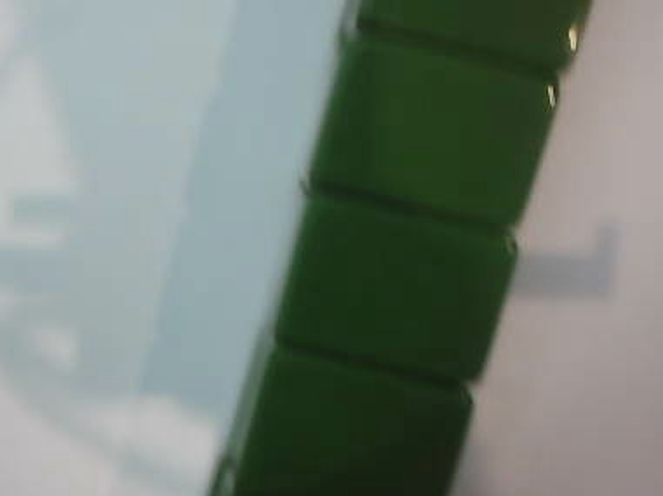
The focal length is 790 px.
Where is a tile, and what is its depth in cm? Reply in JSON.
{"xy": [430, 129], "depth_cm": 15.6}
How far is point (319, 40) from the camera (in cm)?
20.0
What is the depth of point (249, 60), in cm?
20.1
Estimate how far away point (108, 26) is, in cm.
20.1
